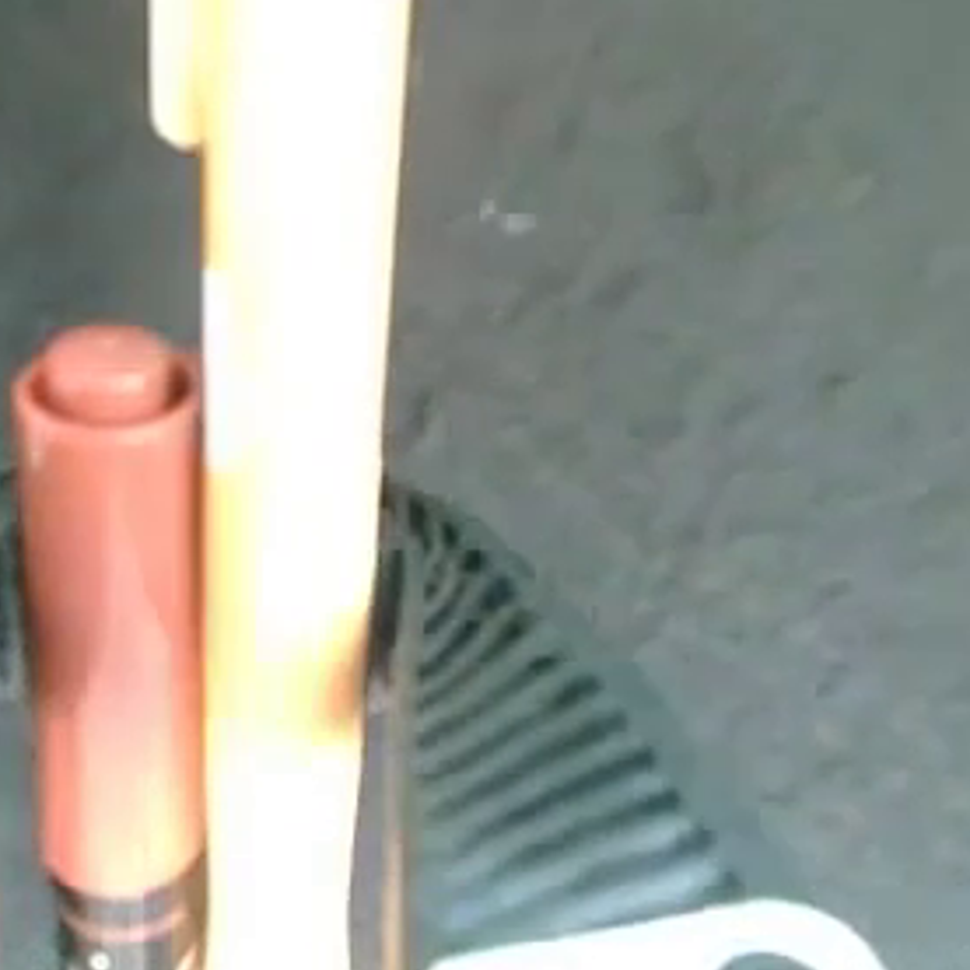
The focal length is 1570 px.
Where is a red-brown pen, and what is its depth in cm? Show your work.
Pixel: (103, 400)
Endpoints: (36, 718), (197, 717)
Span in the image = √((197 − 36)² + (718 − 717)²) = 161 px
Physical span ≈ 1.3 cm
Depth = focal length × physical span ÷ span in the image = 1570 × 1.3 ÷ 161 = 12.7 cm
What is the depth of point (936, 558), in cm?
22.9
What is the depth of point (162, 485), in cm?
11.8
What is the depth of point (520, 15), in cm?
21.4
